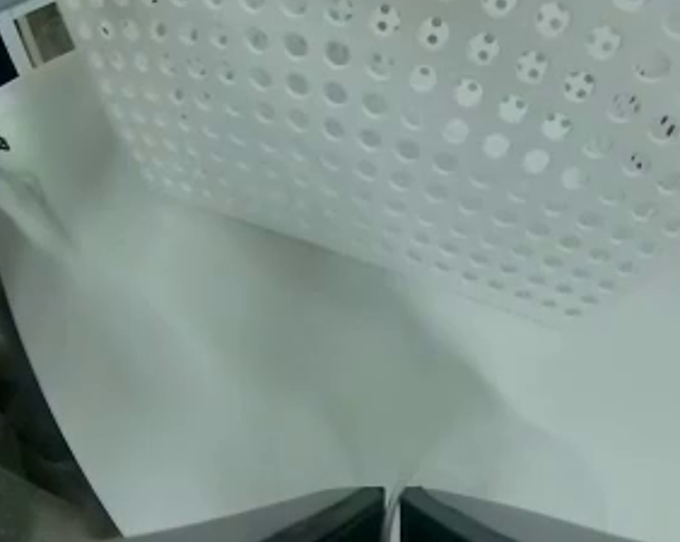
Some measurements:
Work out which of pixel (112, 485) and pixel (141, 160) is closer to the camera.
Pixel (112, 485)
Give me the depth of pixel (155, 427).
16.0cm
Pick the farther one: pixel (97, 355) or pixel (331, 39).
Pixel (97, 355)
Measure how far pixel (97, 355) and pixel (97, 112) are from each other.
22.4cm
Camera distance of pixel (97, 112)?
28.3cm
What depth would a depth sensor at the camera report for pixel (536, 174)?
11.8cm
